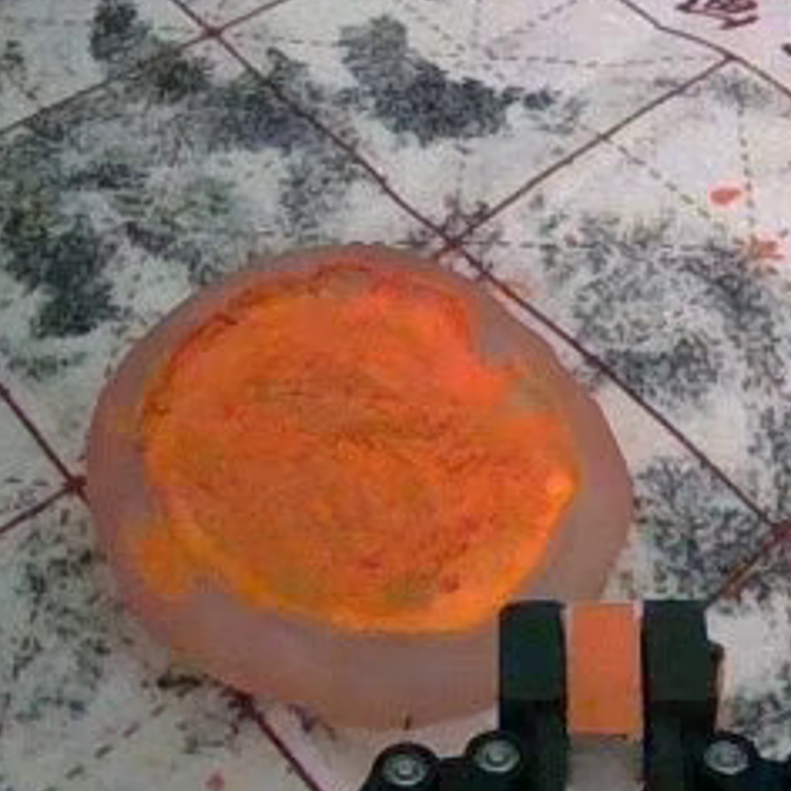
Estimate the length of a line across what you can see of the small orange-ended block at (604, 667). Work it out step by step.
Real size ≈ 1.4 cm
Edges: (602, 603), (607, 734)
Apparent size = sqrt((607 - 602)^2 + (734 - 603)^2) = 131 px
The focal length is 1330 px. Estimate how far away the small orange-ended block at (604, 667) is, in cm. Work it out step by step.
Distance from the camera = focal length * real size / apparent size = 1330 * 1.4 / 131 = 14.2 cm
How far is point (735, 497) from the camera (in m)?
0.266
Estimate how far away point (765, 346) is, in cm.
29.1
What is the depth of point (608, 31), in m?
0.368
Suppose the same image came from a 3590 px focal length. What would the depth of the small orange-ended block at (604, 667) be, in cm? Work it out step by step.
Distance from the camera = focal length * real size / apparent size = 3590 * 1.4 / 131 = 38.4 cm
